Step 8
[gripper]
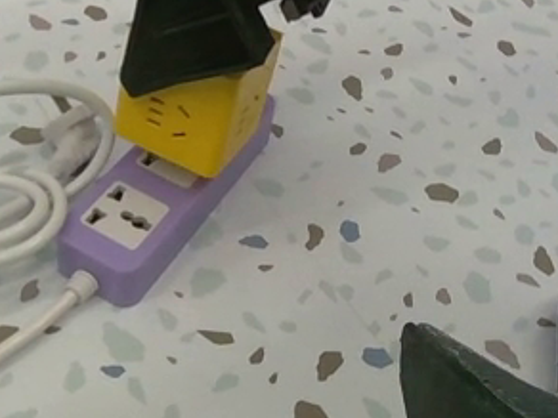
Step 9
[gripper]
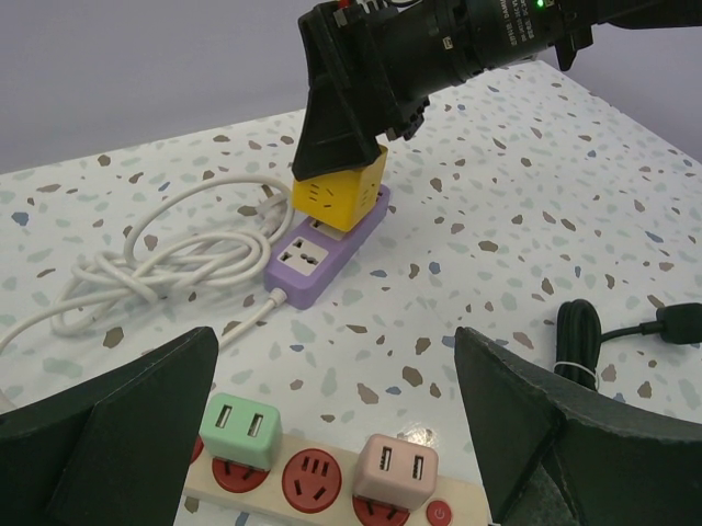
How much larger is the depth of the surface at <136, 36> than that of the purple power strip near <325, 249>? roughly 5.9 cm
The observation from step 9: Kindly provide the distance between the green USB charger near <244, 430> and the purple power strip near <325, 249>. roughly 18.6 cm
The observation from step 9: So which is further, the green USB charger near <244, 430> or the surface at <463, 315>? the surface at <463, 315>
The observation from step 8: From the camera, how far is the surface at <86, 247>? roughly 35.5 cm
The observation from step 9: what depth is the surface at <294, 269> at roughly 36.1 cm
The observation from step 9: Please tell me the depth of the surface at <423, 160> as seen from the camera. roughly 52.9 cm
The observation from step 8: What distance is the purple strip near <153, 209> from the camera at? roughly 37.6 cm
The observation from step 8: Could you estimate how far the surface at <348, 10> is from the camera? roughly 57.5 cm
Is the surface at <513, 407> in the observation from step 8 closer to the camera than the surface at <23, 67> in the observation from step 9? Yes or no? yes
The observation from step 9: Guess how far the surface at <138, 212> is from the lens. roughly 42.1 cm
